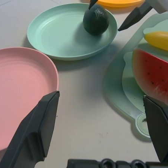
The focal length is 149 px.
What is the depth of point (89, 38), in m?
0.340
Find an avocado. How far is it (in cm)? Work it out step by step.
Pixel: (96, 21)
Edges: (86, 30), (106, 10)
Apparent span = √((106 - 86)² + (30 - 10)²) = 28 px
Real span ≈ 5.9 cm
Distance = focal length × real span / apparent span = 149 × 5.9 / 28 = 31.4 cm
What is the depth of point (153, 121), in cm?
10.6
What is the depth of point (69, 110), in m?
0.243
